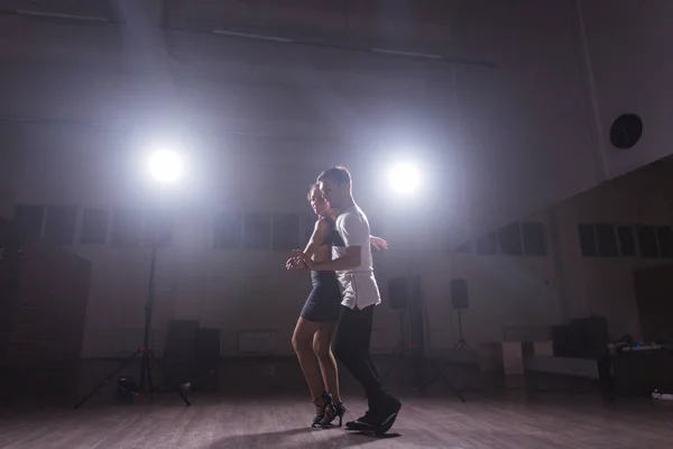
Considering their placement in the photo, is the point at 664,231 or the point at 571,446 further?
the point at 664,231

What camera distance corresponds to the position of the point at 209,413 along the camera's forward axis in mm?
2645

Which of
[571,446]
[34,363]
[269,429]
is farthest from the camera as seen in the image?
[34,363]

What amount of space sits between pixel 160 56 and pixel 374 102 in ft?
9.85

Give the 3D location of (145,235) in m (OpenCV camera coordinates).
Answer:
(-3.68, 0.20, 7.70)

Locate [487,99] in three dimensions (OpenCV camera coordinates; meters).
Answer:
(1.98, -1.65, 5.27)

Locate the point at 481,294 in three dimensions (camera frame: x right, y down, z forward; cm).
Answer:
(273, 132, 752)

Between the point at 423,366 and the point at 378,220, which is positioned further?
the point at 378,220

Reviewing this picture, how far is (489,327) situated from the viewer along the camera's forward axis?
24.1ft

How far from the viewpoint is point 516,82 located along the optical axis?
15.2ft

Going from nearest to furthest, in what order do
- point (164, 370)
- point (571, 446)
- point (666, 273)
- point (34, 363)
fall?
point (571, 446) < point (164, 370) < point (34, 363) < point (666, 273)

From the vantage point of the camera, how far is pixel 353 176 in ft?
26.3

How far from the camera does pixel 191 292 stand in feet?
24.8

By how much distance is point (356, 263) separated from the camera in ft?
6.27

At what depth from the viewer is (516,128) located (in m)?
4.67

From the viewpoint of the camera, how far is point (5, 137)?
721 cm

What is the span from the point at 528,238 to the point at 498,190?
3.29 meters

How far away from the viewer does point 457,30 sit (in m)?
4.98

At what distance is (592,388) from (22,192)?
9114 mm

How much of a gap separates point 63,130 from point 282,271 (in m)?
4.74

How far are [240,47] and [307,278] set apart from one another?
177 inches

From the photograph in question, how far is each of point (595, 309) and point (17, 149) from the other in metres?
11.1

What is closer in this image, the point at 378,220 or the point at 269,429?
the point at 269,429
